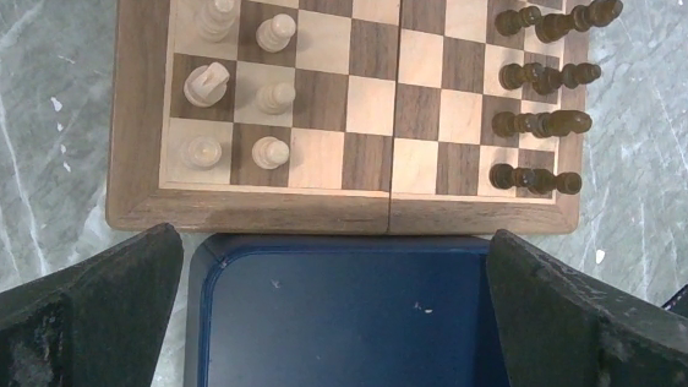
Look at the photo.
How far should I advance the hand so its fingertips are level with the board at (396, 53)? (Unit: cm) About 15.8 centimeters
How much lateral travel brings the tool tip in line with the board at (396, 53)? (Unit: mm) 28 millimeters right
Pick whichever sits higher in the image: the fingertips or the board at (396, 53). The board at (396, 53)
